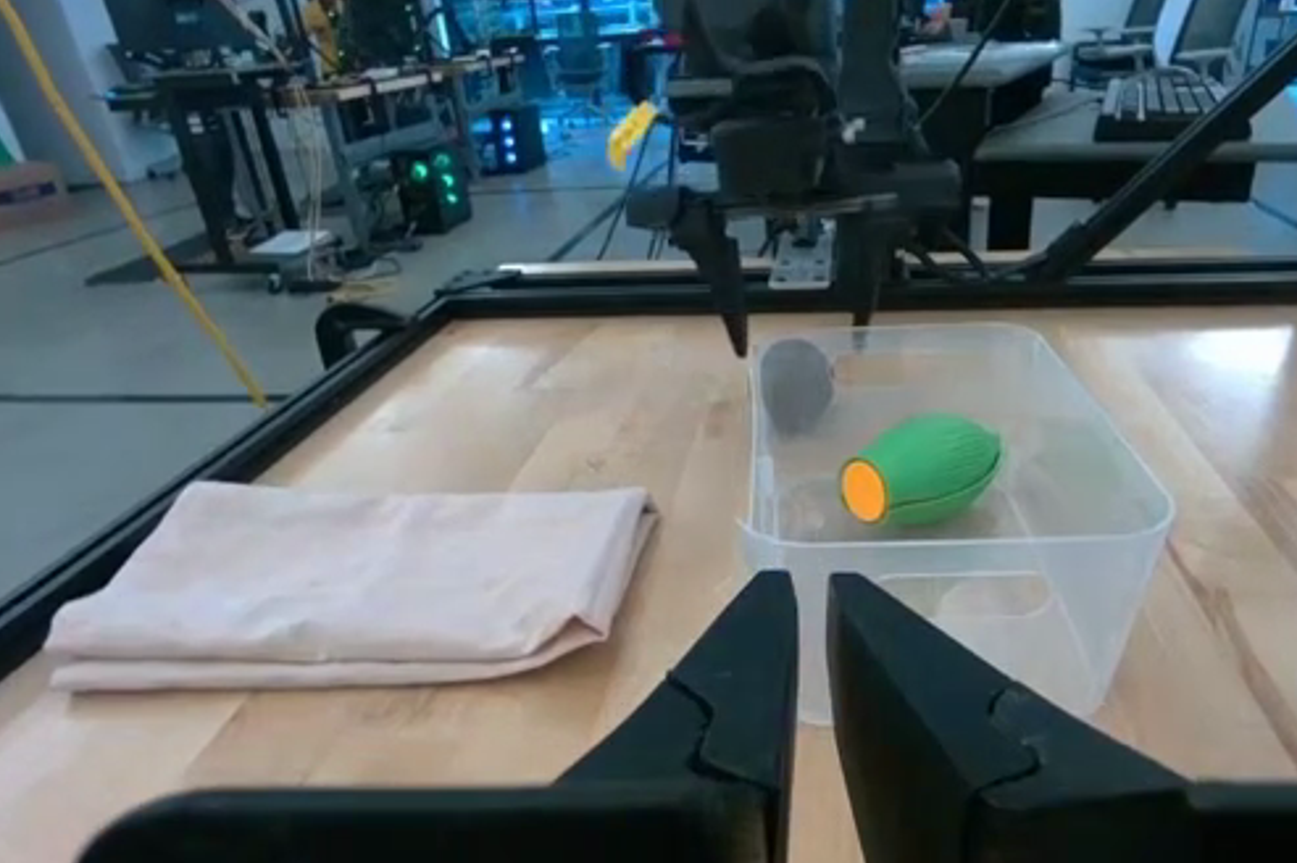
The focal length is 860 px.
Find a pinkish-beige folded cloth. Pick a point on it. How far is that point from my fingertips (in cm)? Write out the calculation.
Where the fingertips would meet: at (817, 617), depth ≈ 11.0 cm
Pinkish-beige folded cloth: at (377, 580), depth ≈ 36.7 cm
Ahead = object depth - fingertip depth = 36.7 - 11.0 = 25.7 cm
Right of the fingertips ≈ -16.6 cm
Down from the fingertips ≈ 2.9 cm
Total distance = sqrt(ahead^2 + right^2 + down^2) = sqrt(25.7^2 + (-16.6)^2 + 2.9^2) = 30.7 cm
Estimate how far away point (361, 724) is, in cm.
31.1
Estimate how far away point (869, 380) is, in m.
0.431
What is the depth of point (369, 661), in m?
0.333
